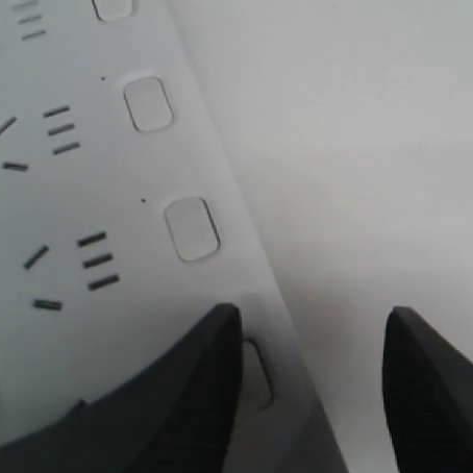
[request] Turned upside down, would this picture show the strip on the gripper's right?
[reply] yes
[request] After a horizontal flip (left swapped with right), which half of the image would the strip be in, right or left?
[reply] right
